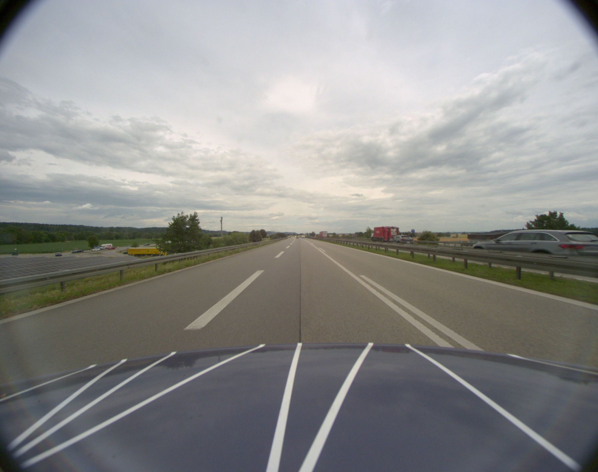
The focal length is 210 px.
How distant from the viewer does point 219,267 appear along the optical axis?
39.1ft

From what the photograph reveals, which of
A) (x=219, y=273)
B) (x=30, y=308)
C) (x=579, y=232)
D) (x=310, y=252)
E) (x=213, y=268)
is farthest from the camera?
(x=579, y=232)

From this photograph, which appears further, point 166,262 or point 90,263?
point 90,263

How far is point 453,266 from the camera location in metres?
10.1

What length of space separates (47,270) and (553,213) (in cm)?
10646

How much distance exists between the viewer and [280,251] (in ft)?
74.4

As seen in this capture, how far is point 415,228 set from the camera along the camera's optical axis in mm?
42431

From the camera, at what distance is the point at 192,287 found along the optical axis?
23.7 ft

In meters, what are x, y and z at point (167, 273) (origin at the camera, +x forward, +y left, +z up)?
(9.80, 6.20, -1.64)

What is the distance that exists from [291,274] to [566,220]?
6040 centimetres

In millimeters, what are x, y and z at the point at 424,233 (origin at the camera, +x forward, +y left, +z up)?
(65630, -38754, 1600)

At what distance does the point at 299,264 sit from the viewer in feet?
40.3

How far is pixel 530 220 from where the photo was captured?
44.5 metres

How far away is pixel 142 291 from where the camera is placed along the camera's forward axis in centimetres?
687

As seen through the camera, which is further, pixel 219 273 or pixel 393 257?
pixel 393 257

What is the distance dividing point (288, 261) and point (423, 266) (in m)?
7.51

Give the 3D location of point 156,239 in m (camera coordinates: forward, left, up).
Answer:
(22.92, 15.73, -0.15)

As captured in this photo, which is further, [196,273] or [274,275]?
[196,273]

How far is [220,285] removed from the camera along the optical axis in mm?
7467

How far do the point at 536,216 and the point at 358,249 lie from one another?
164ft

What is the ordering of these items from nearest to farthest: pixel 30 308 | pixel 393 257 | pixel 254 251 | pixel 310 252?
pixel 30 308
pixel 393 257
pixel 310 252
pixel 254 251

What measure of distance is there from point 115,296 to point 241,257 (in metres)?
10.6

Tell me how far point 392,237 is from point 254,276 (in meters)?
38.0
